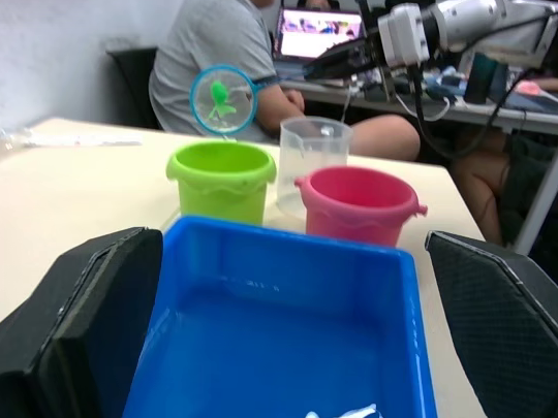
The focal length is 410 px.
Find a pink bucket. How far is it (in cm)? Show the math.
Pixel: (345, 212)
Opposite edges: (302, 195), (423, 214)
Apparent size = sqrt((423 - 302)^2 + (214 - 195)^2) = 122 px
Physical size: about 11.9 cm
Depth = focal length * physical size / apparent size = 410 * 11.9 / 122 = 40.0 cm
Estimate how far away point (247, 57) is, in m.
0.99
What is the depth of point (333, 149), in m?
0.51
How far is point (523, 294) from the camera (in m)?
0.07
